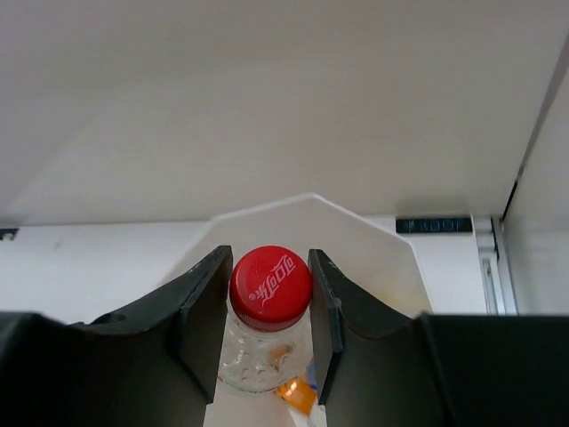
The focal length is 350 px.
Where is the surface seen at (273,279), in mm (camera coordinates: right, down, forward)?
(-4, 21, 120)

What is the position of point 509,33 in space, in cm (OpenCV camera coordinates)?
(20.5, -16.9, 31.3)

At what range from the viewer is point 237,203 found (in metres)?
0.615

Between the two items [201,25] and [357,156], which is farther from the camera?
[357,156]

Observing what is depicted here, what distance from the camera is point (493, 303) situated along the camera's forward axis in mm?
489

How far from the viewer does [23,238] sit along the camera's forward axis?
2.690ft

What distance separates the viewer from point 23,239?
818mm

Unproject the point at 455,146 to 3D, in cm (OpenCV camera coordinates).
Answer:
(21.5, -9.1, 43.5)

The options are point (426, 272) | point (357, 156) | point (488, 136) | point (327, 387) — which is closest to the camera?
point (327, 387)

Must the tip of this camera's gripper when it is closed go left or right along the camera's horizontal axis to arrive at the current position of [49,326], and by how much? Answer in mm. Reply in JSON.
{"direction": "left", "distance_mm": 21}

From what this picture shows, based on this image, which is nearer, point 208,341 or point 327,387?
point 327,387

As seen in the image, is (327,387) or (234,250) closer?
(327,387)

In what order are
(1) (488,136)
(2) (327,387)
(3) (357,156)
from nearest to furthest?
(2) (327,387), (1) (488,136), (3) (357,156)

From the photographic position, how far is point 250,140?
0.476 meters

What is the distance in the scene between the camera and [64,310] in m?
0.671

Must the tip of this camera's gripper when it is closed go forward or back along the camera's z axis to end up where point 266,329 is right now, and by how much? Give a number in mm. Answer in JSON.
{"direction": "back", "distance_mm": 31}

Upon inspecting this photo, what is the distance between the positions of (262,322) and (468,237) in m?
0.503

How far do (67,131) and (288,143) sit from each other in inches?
13.00

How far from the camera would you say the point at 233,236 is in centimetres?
31.1

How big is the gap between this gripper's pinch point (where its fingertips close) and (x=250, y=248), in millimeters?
181

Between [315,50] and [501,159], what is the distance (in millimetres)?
280

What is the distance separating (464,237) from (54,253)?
32.31 inches

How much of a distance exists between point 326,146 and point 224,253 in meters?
0.358

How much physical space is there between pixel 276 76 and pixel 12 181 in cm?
58.8

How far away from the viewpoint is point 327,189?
546 mm

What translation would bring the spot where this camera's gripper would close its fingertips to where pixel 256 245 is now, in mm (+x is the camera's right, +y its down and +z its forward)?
(-20, 8, 178)

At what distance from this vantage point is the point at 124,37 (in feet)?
1.214
